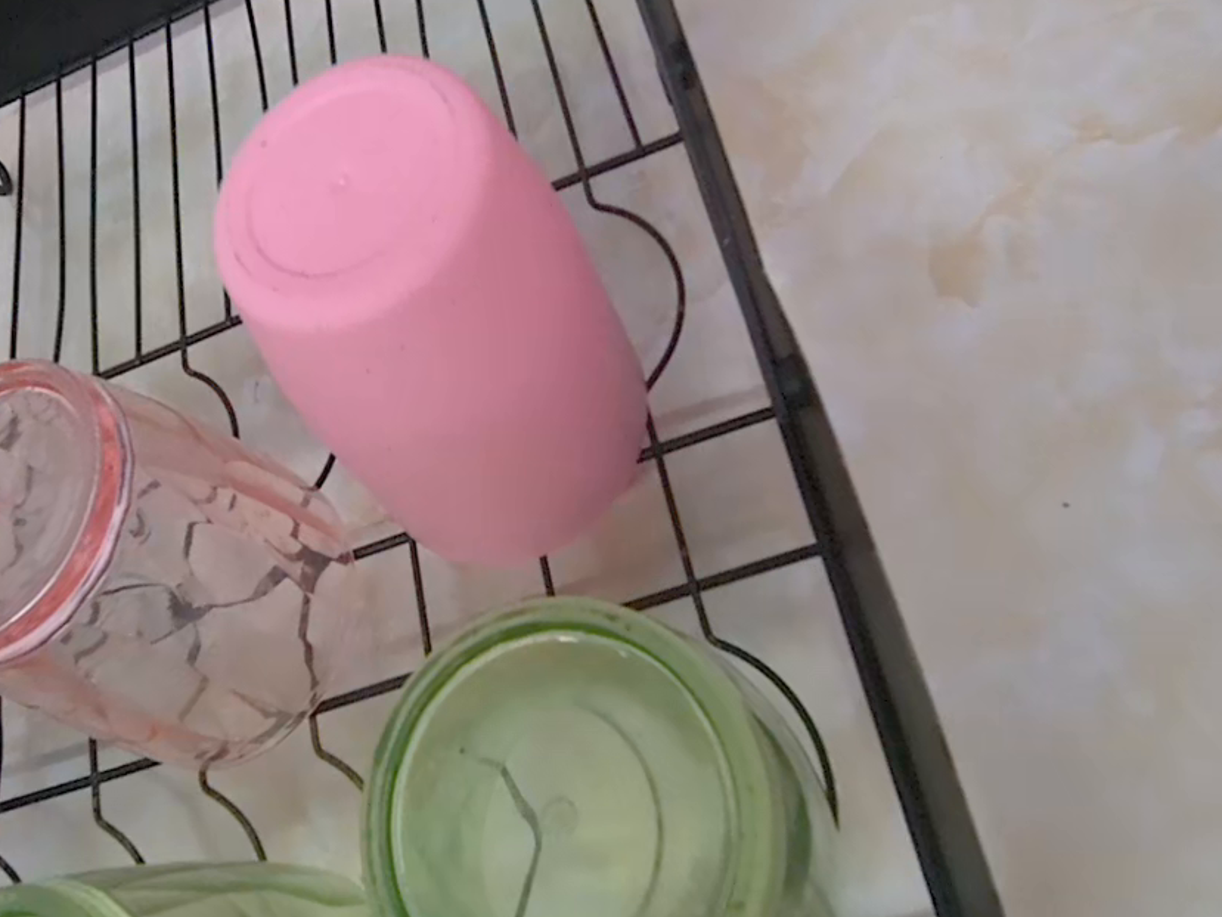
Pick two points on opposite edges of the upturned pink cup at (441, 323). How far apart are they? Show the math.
True size ≈ 11.8 cm
Opposite edges: (285, 99), (586, 531)
Apparent size = √((586 − 285)² + (531 − 99)²) = 527 px
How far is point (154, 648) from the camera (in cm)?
21.6
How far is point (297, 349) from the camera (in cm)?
18.5
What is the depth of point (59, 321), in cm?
37.2
